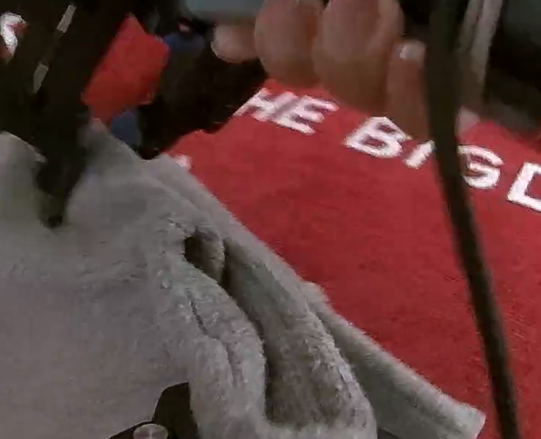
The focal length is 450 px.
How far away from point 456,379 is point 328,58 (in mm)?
143

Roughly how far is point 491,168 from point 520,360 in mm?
105

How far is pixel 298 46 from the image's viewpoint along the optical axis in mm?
97

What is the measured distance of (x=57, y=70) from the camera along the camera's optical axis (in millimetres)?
119

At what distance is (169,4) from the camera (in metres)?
0.121

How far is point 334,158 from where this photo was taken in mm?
242

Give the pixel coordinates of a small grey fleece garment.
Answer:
(77,317)

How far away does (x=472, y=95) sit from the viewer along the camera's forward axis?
0.076 m

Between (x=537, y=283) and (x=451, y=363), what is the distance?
57 millimetres

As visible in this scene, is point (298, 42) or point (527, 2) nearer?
point (527, 2)

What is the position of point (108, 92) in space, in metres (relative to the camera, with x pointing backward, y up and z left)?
(-0.290, 0.089, 0.111)

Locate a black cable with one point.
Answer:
(474, 244)

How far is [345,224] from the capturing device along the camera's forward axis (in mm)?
217

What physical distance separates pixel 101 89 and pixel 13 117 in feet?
0.584

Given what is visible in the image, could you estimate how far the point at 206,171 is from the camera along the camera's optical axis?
0.819ft

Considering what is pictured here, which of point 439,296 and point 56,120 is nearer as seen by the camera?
point 56,120

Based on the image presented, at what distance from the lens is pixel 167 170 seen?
174 millimetres

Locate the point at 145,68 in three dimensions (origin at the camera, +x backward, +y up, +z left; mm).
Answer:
(-308, 110, 90)
